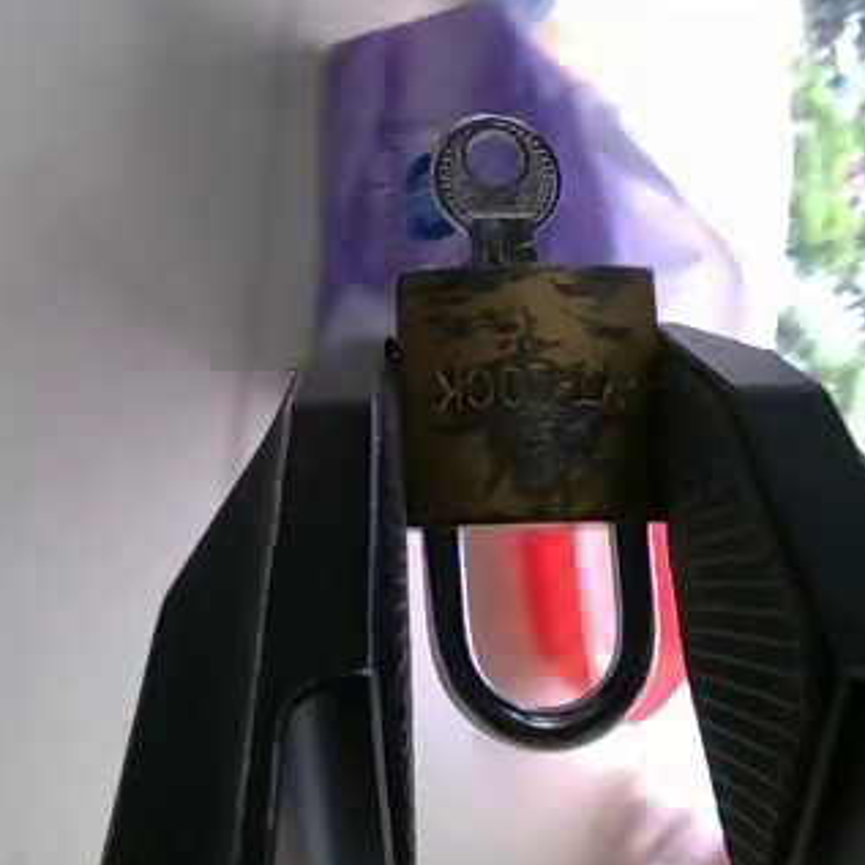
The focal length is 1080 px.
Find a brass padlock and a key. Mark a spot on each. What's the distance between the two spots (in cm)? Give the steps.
Brass padlock: at (522, 388), depth ≈ 9.5 cm
Key: at (495, 195), depth ≈ 10.7 cm
Offset in the image plane ≈ 1.9 cm
Depth offset = 10.7 - 9.5 = 1.2 cm
Distance = sqrt(offset in the image plane^2 + depth offset^2) = sqrt(1.9^2 + 1.2^2) = 2.2 cm
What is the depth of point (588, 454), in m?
0.094
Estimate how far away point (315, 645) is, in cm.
6.2
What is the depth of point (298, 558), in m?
0.067
